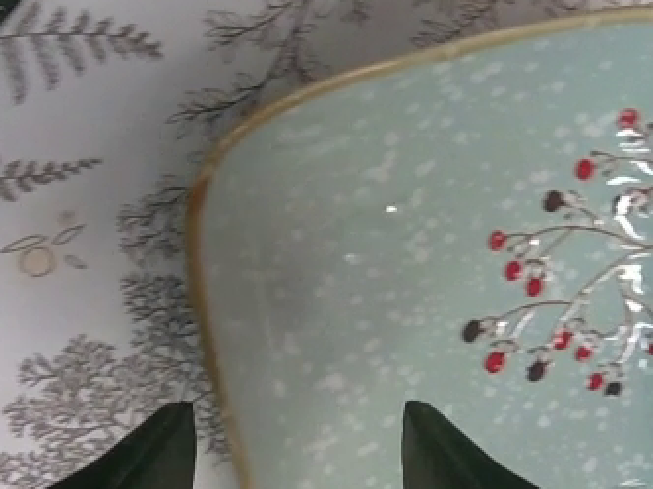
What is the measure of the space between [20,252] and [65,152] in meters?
0.03

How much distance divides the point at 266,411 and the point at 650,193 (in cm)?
10.6

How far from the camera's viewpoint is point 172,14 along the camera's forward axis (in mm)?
179

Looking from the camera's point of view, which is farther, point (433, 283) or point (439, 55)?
point (433, 283)

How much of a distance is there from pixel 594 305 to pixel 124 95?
12.8 centimetres

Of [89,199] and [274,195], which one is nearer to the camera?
[274,195]

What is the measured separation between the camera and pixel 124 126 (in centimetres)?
18.1

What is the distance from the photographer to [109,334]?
19.0 cm

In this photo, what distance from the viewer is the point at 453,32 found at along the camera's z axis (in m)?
0.20

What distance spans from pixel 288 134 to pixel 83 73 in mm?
54

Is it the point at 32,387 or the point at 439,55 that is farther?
the point at 32,387

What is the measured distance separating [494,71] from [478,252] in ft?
0.14

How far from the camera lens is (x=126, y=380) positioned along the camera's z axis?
0.637 feet

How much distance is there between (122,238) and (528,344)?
10.5cm

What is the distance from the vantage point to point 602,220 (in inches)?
7.56

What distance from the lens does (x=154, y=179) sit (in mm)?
186

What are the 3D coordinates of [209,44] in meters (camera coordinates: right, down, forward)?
(-0.027, -0.046, 0.183)

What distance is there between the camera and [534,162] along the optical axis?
177 mm

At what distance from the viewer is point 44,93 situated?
174 millimetres

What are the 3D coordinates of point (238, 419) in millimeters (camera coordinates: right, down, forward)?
(-21, 42, 181)

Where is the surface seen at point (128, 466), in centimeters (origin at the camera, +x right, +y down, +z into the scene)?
(-2.7, 3.0, 10.2)
